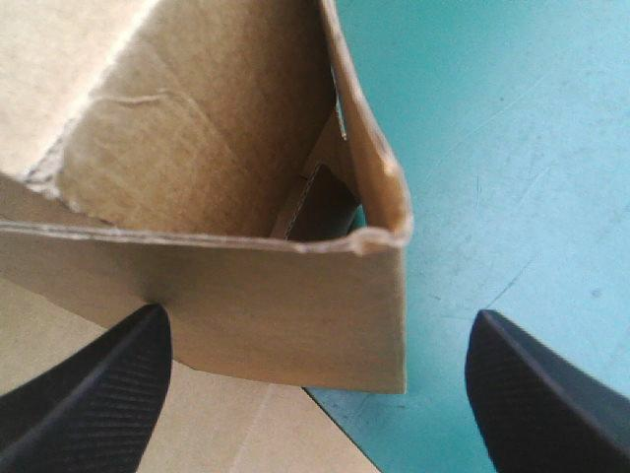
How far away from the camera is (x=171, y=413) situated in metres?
0.263

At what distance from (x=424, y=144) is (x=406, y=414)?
14.7 centimetres

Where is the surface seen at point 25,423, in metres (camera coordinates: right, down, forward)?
(-0.041, 0.030, 0.070)

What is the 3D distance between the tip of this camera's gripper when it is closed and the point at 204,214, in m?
0.047

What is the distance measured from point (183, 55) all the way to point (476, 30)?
0.244 metres

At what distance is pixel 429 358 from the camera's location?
243 millimetres

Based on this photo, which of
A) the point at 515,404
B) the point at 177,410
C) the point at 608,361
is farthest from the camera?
the point at 177,410

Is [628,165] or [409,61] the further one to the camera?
[409,61]

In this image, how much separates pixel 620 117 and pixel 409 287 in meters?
0.144

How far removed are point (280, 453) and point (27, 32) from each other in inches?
8.50

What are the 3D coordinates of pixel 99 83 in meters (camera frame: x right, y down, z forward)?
(-0.040, -0.025, 0.093)

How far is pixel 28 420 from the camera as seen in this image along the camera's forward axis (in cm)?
7.1

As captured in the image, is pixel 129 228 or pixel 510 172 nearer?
pixel 129 228

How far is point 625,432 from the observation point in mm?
71

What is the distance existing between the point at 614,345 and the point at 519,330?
15.6 centimetres

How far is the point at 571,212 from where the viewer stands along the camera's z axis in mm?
251

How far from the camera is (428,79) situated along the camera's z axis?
29.8 centimetres

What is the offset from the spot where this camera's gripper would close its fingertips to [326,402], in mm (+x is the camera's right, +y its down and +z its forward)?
(5, 63, 125)

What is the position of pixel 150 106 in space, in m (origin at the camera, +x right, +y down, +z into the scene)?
(-0.035, -0.023, 0.105)

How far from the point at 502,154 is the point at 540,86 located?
1.86 inches

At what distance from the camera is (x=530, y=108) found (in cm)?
27.6

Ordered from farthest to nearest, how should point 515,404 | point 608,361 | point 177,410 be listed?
point 177,410, point 608,361, point 515,404

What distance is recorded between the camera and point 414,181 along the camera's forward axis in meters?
0.278

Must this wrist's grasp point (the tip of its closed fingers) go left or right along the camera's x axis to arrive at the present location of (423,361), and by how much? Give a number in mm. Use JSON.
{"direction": "right", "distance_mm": 53}

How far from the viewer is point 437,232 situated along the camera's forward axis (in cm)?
26.4

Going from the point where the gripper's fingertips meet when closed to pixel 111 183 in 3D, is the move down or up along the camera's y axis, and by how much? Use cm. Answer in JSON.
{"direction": "up", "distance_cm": 3.8}
